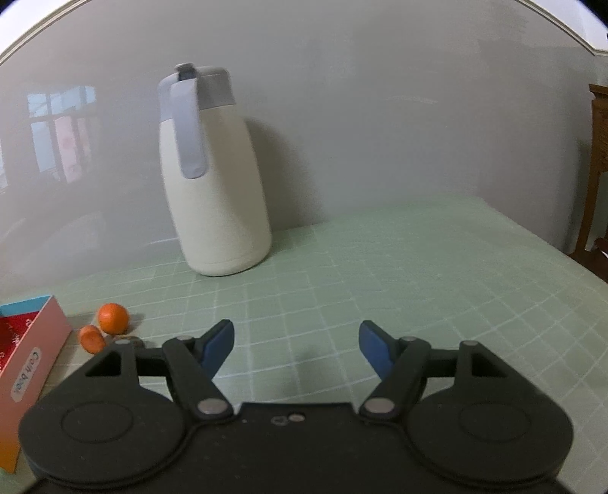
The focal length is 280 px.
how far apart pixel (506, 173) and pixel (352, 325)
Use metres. About 0.551 metres.
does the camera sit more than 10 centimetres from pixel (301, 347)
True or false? True.
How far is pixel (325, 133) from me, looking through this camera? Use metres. About 0.419 metres.
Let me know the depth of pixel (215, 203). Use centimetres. About 31.4 centimetres.
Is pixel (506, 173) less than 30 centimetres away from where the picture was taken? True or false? False.
